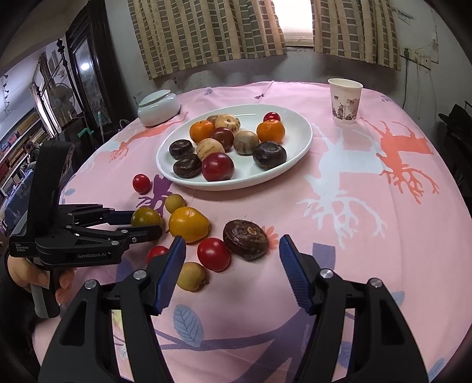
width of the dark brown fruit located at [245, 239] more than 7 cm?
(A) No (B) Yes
A
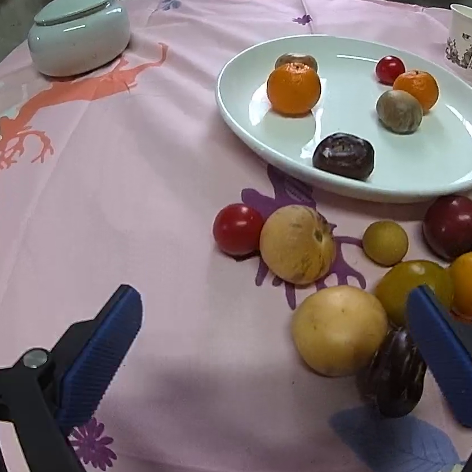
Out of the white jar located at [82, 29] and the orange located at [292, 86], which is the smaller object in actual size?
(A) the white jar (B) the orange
B
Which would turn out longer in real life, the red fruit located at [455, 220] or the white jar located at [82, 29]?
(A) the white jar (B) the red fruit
A
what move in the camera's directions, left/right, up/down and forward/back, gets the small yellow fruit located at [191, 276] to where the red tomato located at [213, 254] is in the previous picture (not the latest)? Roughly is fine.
Right by 2 cm, then up by 2 cm, then forward by 1 cm.
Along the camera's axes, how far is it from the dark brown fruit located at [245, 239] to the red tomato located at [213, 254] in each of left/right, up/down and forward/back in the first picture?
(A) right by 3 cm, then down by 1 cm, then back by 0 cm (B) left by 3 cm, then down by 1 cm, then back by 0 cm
B
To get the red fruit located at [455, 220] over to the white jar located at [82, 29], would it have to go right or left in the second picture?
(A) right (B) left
B
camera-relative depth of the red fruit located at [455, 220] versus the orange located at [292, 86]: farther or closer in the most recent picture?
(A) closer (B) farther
A
